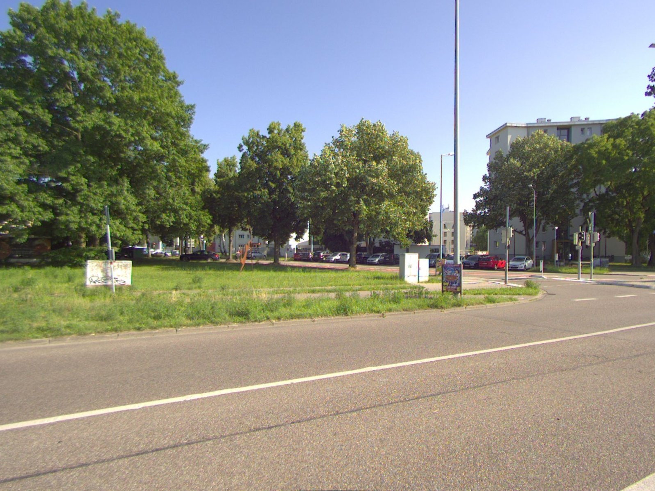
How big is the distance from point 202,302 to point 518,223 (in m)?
70.2

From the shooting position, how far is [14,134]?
1168 inches

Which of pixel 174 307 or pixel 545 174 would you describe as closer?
pixel 174 307

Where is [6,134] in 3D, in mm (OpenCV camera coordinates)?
(-22422, -7425, 28813)

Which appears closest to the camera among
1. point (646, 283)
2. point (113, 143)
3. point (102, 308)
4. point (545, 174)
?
point (102, 308)

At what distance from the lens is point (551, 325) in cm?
859

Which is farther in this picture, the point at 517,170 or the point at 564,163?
the point at 517,170

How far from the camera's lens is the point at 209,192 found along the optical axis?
45.2 m

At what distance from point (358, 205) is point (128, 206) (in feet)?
57.9

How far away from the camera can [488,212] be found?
184ft

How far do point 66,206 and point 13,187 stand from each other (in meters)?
3.68

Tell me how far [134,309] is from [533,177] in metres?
54.1

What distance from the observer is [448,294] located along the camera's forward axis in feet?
42.6

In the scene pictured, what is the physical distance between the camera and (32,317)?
815 cm

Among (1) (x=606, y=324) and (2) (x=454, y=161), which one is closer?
(1) (x=606, y=324)

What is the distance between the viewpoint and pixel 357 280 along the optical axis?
2086cm

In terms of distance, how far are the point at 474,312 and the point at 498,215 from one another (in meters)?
58.5

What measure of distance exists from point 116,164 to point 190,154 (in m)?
7.84

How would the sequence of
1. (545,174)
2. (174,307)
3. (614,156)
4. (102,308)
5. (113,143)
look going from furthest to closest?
(545,174) → (614,156) → (113,143) → (174,307) → (102,308)

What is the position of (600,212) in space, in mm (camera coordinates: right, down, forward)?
(35211, -4114, 51177)

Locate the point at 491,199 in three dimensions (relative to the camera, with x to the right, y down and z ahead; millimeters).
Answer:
(23523, -6393, 57424)

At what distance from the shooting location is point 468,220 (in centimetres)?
6003

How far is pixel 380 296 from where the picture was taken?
12.0m
